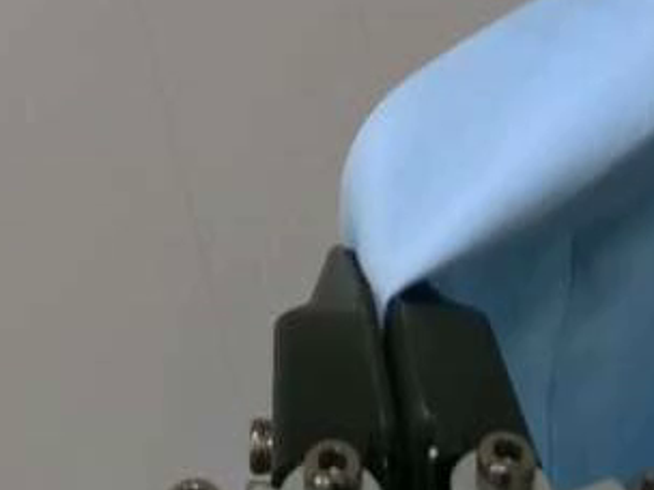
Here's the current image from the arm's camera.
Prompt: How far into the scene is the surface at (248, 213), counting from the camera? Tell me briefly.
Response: 67.1 centimeters.

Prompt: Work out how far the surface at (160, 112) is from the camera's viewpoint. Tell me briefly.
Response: Roughly 63.8 centimeters.

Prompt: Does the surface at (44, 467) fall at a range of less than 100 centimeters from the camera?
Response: yes

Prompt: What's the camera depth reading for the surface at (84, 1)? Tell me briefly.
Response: It's 60.9 centimeters away.

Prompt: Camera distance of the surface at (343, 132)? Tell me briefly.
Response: Its depth is about 69.9 centimeters.

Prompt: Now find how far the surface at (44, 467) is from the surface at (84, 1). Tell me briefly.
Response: Straight line: 31.7 centimeters.

